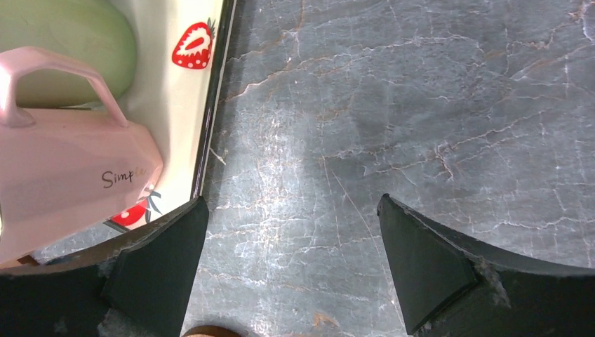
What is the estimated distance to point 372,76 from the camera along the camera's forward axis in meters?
0.178

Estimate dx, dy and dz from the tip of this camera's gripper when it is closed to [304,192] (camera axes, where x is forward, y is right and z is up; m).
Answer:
(0.057, 0.007, 0.001)

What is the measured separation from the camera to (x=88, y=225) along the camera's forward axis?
0.181 metres

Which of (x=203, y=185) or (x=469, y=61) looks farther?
(x=203, y=185)

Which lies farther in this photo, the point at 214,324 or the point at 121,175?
the point at 214,324

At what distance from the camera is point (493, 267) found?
0.213 ft

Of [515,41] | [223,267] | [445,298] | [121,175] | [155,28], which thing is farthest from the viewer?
[223,267]

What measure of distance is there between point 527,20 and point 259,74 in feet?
0.488

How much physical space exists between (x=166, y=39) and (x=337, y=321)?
9.33 inches

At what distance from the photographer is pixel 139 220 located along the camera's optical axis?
25.3 cm

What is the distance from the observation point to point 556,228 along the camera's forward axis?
16.1 cm

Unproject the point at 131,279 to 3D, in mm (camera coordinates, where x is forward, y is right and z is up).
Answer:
(80, -44, -29)

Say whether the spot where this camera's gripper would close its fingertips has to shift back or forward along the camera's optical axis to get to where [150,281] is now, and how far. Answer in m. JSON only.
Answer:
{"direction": "back", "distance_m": 0.059}

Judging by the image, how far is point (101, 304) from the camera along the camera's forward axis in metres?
0.068

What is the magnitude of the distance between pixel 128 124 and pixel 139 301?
0.529 feet

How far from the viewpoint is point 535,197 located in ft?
0.528

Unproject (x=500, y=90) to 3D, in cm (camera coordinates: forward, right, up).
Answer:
(15.7, 10.7, 4.1)

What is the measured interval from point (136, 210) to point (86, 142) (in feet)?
0.316

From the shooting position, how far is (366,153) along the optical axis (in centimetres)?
18.7

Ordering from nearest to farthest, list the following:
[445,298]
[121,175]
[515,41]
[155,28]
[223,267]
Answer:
[445,298]
[515,41]
[121,175]
[155,28]
[223,267]

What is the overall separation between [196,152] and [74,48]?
9.6cm

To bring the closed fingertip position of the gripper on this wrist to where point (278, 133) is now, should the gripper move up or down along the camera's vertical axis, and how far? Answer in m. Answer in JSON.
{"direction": "up", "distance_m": 0.041}

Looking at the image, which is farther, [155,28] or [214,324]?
[214,324]

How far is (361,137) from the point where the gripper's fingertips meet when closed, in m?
0.067

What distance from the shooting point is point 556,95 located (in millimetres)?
150

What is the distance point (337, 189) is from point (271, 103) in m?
0.072

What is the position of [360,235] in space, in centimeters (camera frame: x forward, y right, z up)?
(19.9, 4.3, -4.3)
